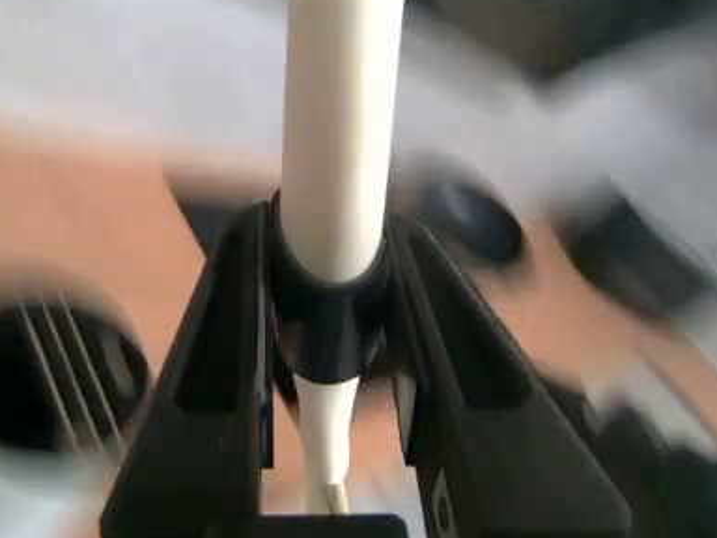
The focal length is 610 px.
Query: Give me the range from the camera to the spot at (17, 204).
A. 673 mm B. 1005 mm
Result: A
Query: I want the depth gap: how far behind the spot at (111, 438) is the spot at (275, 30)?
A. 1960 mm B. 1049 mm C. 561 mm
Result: C
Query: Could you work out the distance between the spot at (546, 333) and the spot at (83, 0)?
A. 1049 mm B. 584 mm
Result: A
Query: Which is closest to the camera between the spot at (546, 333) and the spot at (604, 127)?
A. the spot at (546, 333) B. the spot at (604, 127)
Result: A
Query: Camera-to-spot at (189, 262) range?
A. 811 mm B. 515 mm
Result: A
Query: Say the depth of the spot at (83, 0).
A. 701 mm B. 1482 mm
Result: A
